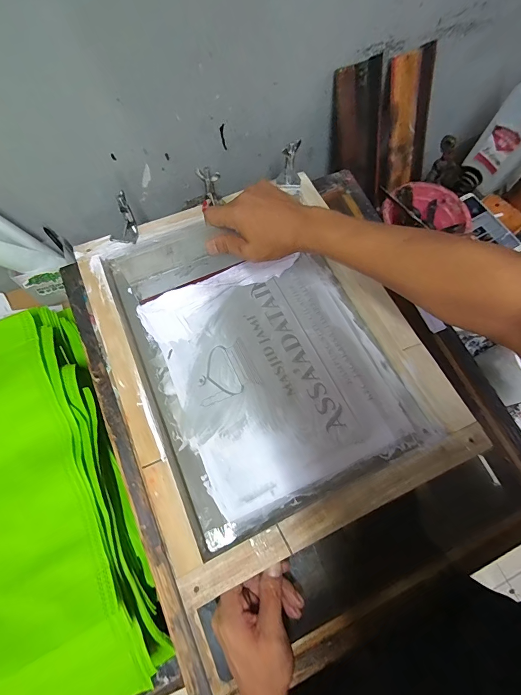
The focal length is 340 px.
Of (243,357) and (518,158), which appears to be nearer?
(243,357)

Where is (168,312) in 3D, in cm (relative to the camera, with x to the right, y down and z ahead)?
(-12.7, -4.9, 46.9)

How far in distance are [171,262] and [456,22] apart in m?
0.65

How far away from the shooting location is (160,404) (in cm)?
42.2

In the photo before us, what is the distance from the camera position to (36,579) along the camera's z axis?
1.344ft

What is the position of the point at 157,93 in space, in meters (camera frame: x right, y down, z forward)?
(-0.143, -0.352, 0.470)

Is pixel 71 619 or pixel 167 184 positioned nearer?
pixel 71 619

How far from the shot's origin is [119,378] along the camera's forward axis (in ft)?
1.30

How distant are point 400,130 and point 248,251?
1.488ft

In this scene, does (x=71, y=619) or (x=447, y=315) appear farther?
(x=71, y=619)

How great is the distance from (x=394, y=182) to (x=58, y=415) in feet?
2.38

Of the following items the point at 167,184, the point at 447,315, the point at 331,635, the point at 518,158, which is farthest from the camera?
the point at 518,158

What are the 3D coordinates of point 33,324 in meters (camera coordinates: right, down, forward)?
(-0.345, -0.035, 0.512)

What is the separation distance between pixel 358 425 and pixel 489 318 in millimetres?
190

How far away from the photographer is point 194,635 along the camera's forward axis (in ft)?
1.23

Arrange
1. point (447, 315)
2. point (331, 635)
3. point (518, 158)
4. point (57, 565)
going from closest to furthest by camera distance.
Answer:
point (447, 315)
point (331, 635)
point (57, 565)
point (518, 158)

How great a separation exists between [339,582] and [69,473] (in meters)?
0.40

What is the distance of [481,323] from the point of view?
0.29 metres

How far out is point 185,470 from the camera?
0.39 meters

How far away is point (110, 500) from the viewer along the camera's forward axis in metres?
0.47

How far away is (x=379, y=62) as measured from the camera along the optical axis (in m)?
0.55

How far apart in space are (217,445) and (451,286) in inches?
11.71

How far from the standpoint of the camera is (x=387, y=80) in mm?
584
